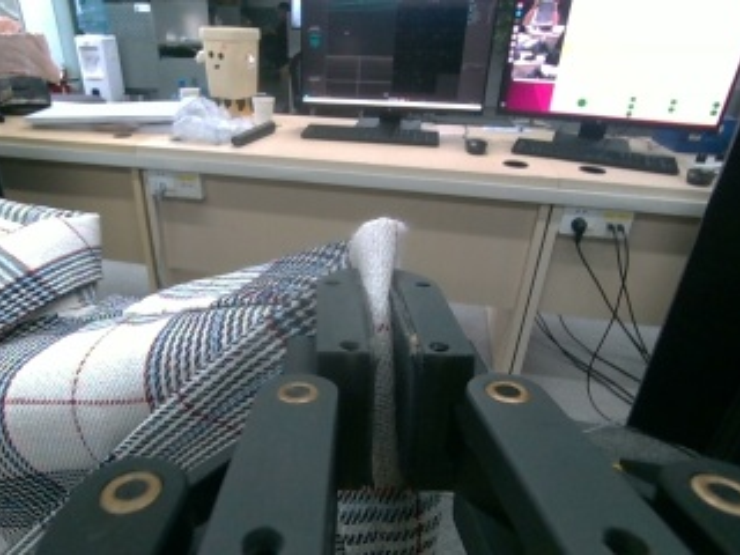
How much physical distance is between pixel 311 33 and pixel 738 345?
1.45m

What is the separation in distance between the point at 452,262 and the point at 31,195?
54.79 inches

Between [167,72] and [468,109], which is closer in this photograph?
[468,109]

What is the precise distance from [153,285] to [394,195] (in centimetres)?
88.5

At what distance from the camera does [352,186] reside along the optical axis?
4.624 feet

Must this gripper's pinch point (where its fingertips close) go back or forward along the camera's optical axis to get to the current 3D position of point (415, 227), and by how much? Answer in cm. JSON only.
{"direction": "forward", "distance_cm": 135.3}

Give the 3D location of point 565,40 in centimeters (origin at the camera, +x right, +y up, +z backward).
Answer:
(57.2, 70.0, -153.3)

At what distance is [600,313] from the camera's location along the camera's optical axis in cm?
150.5

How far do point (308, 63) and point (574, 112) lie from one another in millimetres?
861

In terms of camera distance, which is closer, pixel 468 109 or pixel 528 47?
pixel 528 47

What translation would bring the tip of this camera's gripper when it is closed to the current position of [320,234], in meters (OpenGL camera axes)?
(-0.152, 0.136, -1.403)

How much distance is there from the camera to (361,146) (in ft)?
5.05

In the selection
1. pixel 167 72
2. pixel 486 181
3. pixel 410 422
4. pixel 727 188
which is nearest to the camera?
pixel 410 422

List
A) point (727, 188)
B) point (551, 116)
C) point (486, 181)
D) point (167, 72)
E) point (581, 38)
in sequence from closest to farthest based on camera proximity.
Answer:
1. point (727, 188)
2. point (486, 181)
3. point (581, 38)
4. point (551, 116)
5. point (167, 72)

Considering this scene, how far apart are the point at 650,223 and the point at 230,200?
1.16 metres

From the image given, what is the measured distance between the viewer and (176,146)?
144.3 centimetres

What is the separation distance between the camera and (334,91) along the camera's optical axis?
1.70 metres

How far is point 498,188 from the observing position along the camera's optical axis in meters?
1.36

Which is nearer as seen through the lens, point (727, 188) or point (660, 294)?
point (727, 188)

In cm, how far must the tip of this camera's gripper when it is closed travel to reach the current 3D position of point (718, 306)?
131.3

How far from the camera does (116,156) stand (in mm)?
1460

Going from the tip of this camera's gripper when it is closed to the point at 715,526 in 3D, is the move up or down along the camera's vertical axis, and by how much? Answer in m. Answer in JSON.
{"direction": "down", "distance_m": 0.018}

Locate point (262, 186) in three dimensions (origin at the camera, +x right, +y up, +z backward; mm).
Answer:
(-319, 269, -1461)

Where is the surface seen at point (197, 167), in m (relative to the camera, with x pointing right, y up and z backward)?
(-0.508, 0.323, -1.439)

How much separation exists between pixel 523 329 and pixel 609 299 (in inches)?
9.95

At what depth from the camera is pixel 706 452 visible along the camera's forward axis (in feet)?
4.15

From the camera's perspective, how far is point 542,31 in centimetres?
154.6
